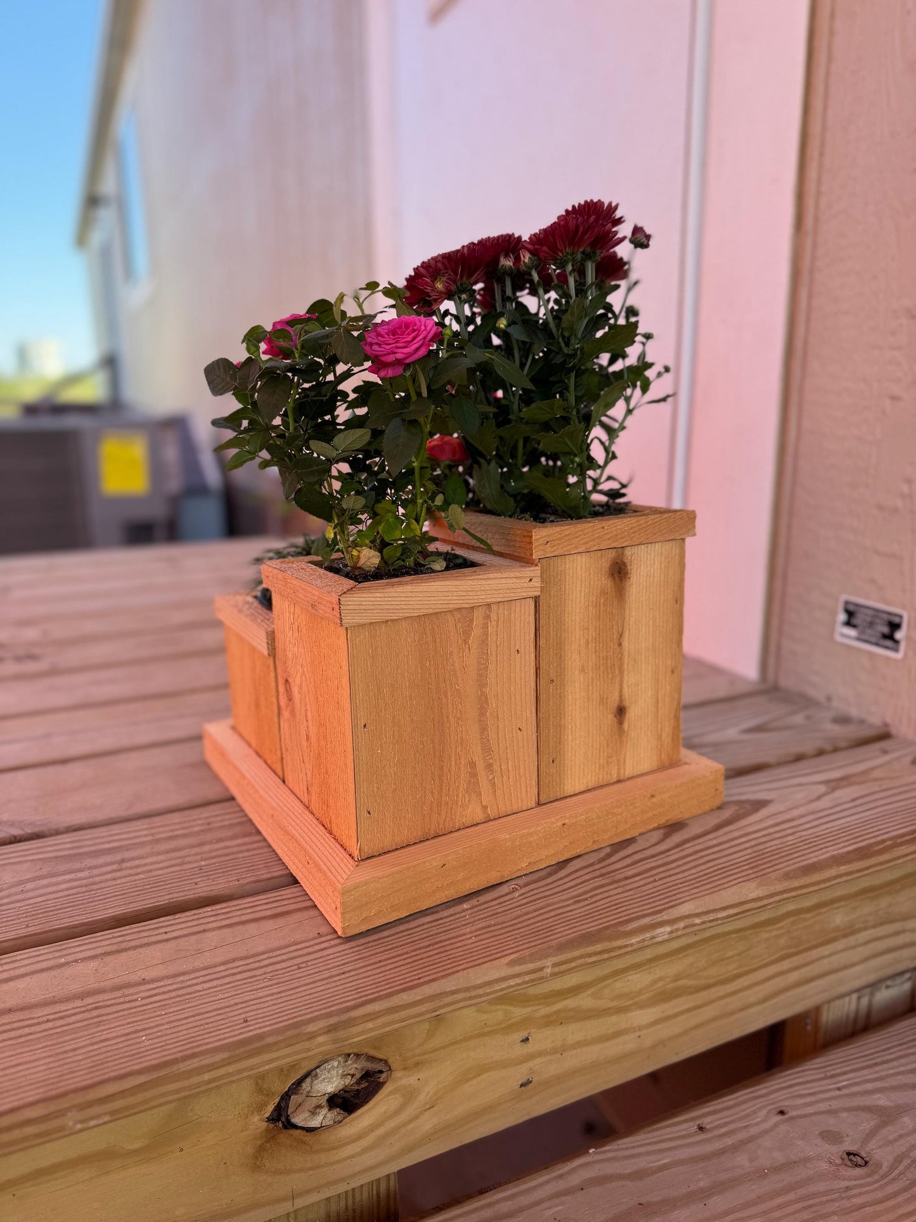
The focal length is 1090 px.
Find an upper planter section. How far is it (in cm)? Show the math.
Position in the image: (407, 698)
Edges: (397, 578), (416, 839)
Apparent size = sqrt((416 - 397)**2 + (839 - 578)**2) = 262 px
Real size ~ 18.2 cm
Distance = focal length * real size / apparent size = 1090 * 18.2 / 262 = 75.7 cm
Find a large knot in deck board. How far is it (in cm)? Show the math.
Position in the image: (330, 1091)
Edges: (269, 1123), (387, 1062)
Apparent size = sqrt((387 - 269)**2 + (1123 - 1062)**2) = 133 px
Real size ~ 8.4 cm
Distance = focal length * real size / apparent size = 1090 * 8.4 / 133 = 68.8 cm
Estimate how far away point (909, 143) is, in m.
0.961
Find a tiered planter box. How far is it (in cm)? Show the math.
Position in the image: (464, 716)
Edges: (233, 793), (681, 636)
Apparent size = sqrt((681 - 233)**2 + (793 - 636)**2) = 475 px
Real size ~ 34.3 cm
Distance = focal length * real size / apparent size = 1090 * 34.3 / 475 = 78.7 cm
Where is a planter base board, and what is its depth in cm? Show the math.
Position in the image: (453, 850)
Edges: (270, 842), (721, 802)
Apparent size = sqrt((721 - 270)**2 + (842 - 802)**2) = 453 px
Real size ~ 33.3 cm
Distance = focal length * real size / apparent size = 1090 * 33.3 / 453 = 80.1 cm
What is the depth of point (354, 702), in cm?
71.8
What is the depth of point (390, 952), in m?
0.722
